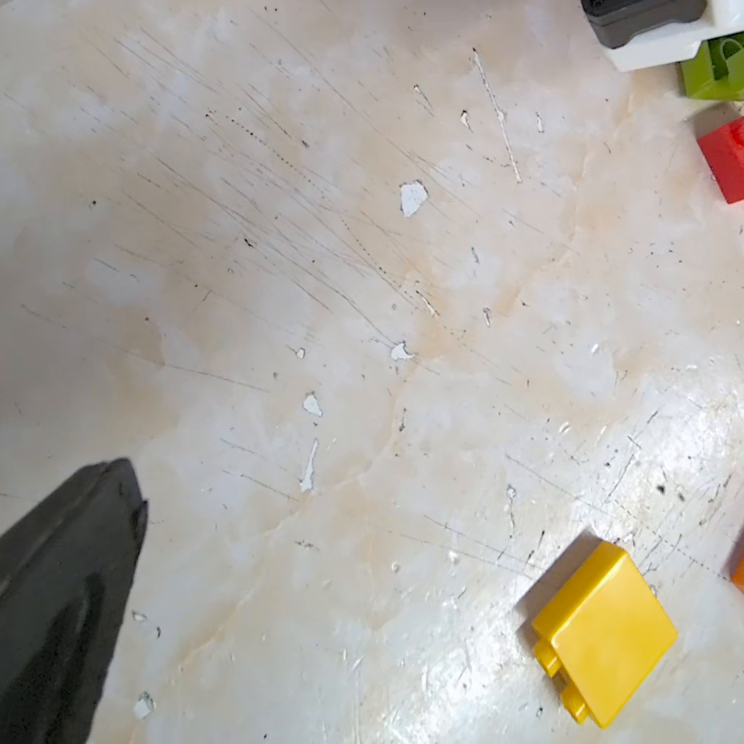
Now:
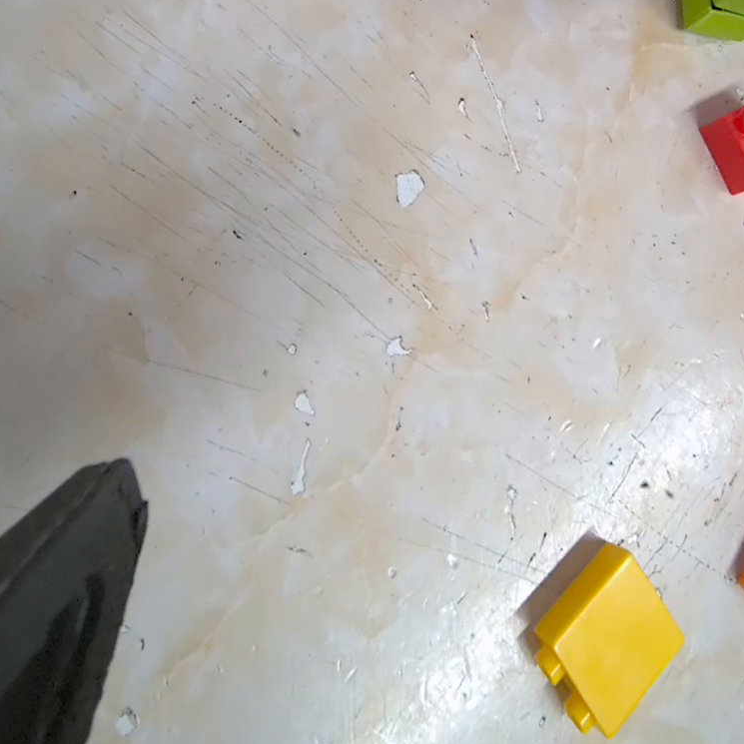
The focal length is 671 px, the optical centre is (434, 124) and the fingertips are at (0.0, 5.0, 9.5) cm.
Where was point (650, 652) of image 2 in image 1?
[644, 647]
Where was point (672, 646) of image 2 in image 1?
[666, 642]
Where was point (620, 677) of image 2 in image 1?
[615, 671]
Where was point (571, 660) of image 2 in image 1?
[568, 654]
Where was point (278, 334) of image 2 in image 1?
[287, 337]
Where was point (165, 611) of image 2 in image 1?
[180, 601]
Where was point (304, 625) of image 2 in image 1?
[311, 617]
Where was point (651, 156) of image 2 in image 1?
[649, 166]
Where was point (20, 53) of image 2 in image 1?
[42, 68]
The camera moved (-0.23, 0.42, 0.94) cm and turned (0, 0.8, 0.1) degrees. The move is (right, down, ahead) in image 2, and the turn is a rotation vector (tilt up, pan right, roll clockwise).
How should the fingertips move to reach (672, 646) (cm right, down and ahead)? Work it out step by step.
Same point in image 1: (666, 642)
Lens distortion: small
Corrected for the turn = (666, 642) rotated by (0, -0.8, -0.1) degrees = (656, 639)
Parallax in x = 656 - 672 = -16 px
Pixels from centre = 656 - 434 = 222 px
Depth = (focal length * move right - pixels from centre * move ahead) / parallax = (671 * (-0.23) - 222 * 0.94) / (-16) = (-154.33 - 208.68) / (-16) = -363.01 / (-16) = 22.7 cm
Right of the camera ~ 8.1 cm
Down from the camera ~ 16.6 cm
From the fingertips = (right, down, depth) - fingertips = (8.1, 16.6, 22.7) - (0.0, 5.0, 9.5) = (8.1, 11.6, 13.2) cm
Would closing now pinch that exact spot? no
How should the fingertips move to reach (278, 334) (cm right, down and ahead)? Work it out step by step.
Same point in image 1: (287, 337)
Lens distortion: small
Corrected for the turn = (287, 337) rotated by (0, -0.8, -0.1) degrees = (278, 338)
Parallax in y = 338 - 334 = 4 px, too small to triangulate
Estimated depth ~ 22.9 cm
Right of the camera ~ -5.4 cm
Down from the camera ~ 6.7 cm
From the fingertips = (right, down, depth) - fingertips = (-5.4, 6.7, 22.9) - (0.0, 5.0, 9.5) = (-5.4, 1.7, 13.4) cm
Would closing now pinch that exact spot? no
